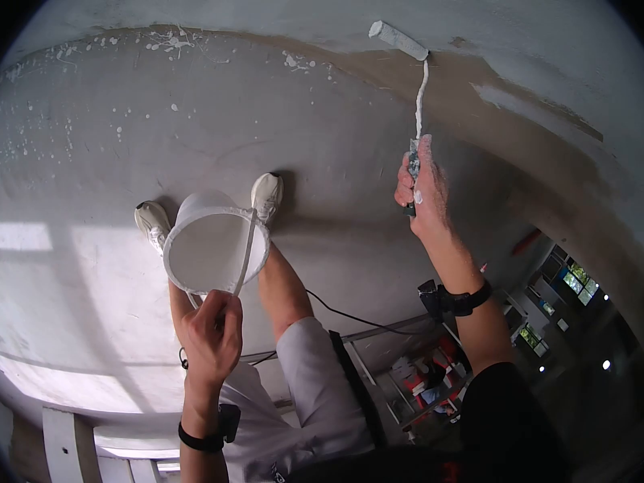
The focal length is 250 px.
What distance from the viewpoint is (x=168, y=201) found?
72.3 centimetres

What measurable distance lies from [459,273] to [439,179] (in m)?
0.132

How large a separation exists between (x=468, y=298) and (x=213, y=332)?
1.108 ft

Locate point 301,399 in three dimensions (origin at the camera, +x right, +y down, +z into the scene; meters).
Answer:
(-0.043, 0.319, 0.426)

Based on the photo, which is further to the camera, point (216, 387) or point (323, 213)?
point (323, 213)

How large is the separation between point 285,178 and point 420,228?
644 millimetres

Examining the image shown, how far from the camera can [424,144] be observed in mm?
301

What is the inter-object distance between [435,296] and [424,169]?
0.632 ft

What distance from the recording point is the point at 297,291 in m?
0.618

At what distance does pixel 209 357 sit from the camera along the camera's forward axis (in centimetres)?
24.1

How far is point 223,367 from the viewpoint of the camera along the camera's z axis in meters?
0.250

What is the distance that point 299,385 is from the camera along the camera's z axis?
1.424ft

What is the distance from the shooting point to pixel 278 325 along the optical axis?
536mm

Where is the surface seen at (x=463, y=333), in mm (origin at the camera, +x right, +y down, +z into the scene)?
(227, 144, 330)

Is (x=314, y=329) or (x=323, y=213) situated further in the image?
(x=323, y=213)

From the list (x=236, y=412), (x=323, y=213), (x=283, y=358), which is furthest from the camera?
(x=323, y=213)

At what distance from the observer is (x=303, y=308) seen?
57.7 cm

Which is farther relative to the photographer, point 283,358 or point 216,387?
point 283,358

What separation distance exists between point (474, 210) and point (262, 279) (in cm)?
182.9

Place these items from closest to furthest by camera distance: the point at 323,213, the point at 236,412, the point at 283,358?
the point at 236,412 → the point at 283,358 → the point at 323,213

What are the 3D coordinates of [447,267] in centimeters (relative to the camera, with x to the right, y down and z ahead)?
(17.6, 3.4, 31.4)

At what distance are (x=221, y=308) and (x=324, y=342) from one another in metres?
0.286

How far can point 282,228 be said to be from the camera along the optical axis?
39.01 inches
